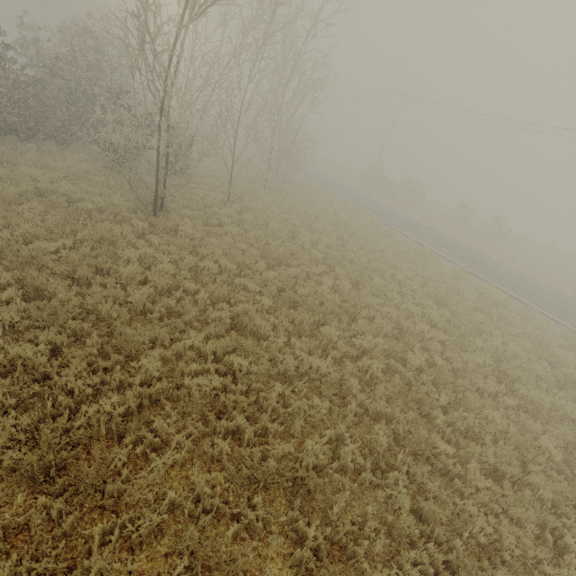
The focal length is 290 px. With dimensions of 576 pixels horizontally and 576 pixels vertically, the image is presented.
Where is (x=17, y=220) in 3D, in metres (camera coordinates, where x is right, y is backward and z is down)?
(-7.89, -8.40, -1.98)

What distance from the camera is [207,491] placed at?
3.99 meters

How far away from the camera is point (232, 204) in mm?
15469

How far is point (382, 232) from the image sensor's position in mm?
19344

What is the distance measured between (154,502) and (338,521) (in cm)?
273

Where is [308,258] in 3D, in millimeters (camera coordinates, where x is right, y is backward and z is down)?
(800, -11383, -1156)

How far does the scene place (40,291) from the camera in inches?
260

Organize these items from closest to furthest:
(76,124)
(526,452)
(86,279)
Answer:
(526,452), (86,279), (76,124)

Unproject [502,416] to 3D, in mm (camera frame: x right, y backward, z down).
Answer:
(5535, -7426, 3307)

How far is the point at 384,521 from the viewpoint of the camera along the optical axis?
457 centimetres

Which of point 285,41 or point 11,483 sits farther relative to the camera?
point 285,41

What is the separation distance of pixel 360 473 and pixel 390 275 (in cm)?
1049

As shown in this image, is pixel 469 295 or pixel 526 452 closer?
pixel 526 452

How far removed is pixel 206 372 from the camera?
595cm

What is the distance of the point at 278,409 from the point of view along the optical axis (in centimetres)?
559

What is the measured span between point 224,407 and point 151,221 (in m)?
8.15

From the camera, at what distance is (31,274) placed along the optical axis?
639 centimetres

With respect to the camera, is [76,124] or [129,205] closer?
[129,205]

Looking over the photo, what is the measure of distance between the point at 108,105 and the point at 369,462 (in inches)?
742

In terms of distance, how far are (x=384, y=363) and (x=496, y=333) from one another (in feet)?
21.2

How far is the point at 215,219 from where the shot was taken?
43.5 ft

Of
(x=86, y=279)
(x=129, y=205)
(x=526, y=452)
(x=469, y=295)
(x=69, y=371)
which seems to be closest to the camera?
(x=69, y=371)

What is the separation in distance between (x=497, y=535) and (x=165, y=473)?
525 centimetres
